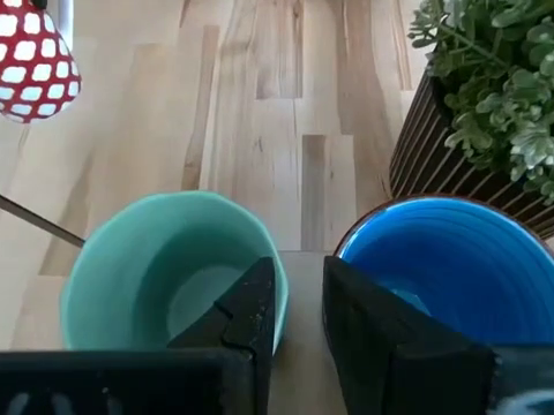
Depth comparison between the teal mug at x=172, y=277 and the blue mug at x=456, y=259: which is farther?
the teal mug
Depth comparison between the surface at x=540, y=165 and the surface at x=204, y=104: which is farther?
the surface at x=204, y=104
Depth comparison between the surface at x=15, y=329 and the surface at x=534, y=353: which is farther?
the surface at x=15, y=329
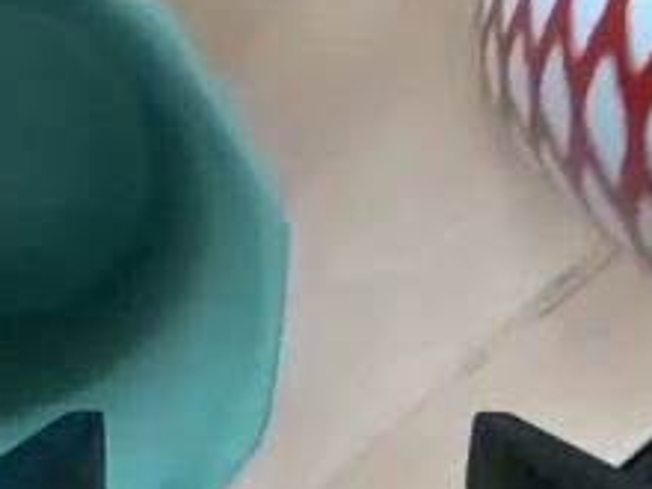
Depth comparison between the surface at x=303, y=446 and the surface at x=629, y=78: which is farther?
the surface at x=303, y=446
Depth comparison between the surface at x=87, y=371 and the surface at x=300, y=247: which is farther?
the surface at x=300, y=247
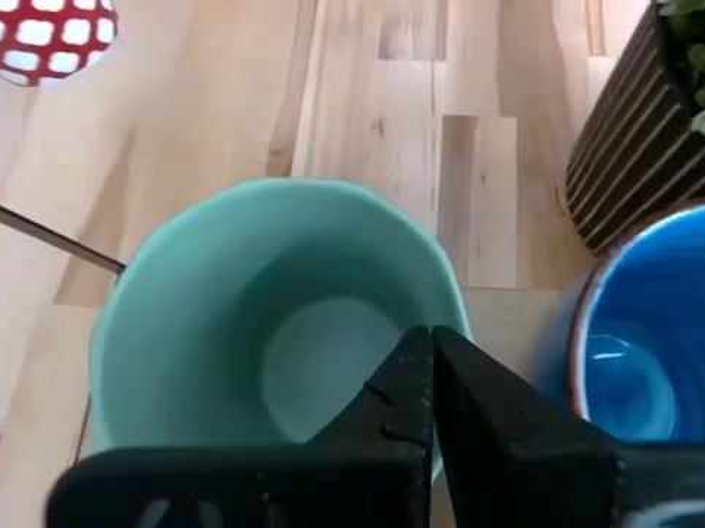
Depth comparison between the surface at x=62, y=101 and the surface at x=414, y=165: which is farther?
the surface at x=62, y=101
